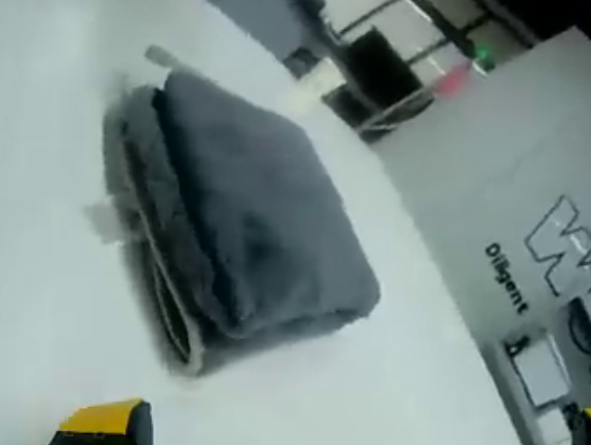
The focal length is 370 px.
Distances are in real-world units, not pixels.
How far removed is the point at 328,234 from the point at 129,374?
0.486 ft

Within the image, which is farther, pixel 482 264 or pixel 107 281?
pixel 482 264

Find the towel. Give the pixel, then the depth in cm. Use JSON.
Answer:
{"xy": [241, 227], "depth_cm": 17.6}

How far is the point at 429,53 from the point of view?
334.2cm

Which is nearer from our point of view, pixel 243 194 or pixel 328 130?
pixel 243 194

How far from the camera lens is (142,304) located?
0.552 ft

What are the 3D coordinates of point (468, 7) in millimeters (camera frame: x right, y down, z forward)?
(1737, -2351, 3159)

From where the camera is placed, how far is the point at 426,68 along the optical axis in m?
3.335

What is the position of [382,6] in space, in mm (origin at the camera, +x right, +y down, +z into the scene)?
(928, -2577, 3745)

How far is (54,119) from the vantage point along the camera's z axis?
0.175 m

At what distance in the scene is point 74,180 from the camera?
0.559ft

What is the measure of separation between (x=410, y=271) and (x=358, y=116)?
2.234 m

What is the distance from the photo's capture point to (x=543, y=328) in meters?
1.823

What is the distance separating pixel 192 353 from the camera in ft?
0.518

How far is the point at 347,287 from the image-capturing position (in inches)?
8.85

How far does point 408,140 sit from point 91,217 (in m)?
2.721

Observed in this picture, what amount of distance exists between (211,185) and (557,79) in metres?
2.949

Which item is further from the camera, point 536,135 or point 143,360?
point 536,135
